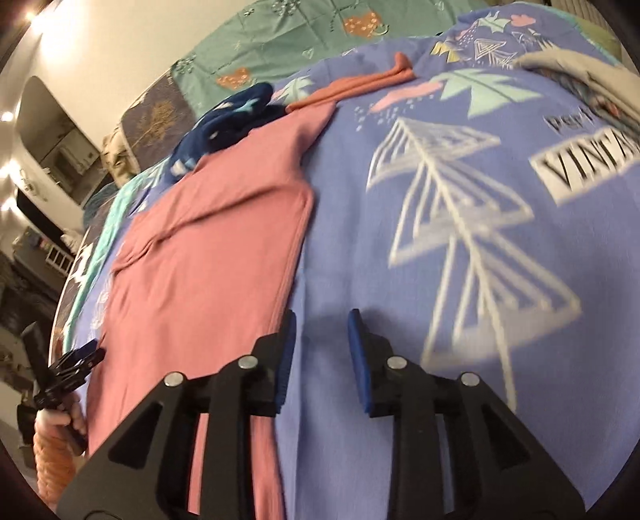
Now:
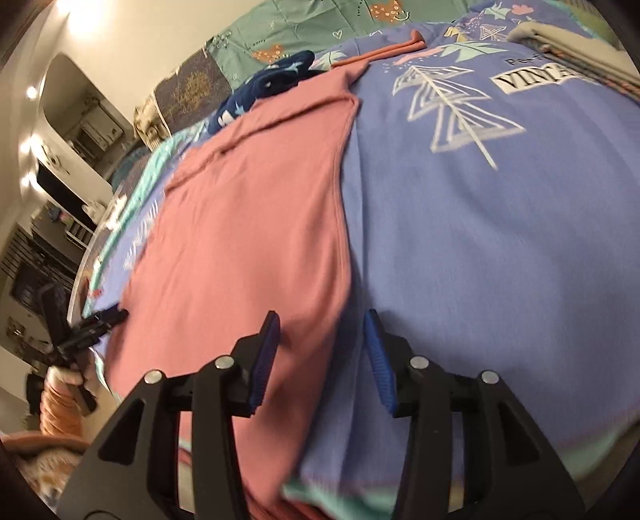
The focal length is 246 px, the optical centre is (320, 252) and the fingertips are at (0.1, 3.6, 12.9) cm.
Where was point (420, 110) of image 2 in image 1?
[412, 244]
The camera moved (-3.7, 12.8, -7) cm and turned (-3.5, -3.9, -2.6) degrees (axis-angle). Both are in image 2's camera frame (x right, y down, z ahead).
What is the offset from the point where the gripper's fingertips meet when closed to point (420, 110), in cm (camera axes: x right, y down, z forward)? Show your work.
Same point in image 1: (412, 244)
Lens distortion: too large to triangulate
Depth: about 19.3 cm
Right of the camera: about 9.6 cm
Down from the camera: about -13.7 cm
From the fingertips = (right, down, depth) - fingertips = (9.6, -13.7, 19.3) - (0.1, 3.6, 12.9) = (9.5, -17.3, 6.4) cm
Between the fingers? no
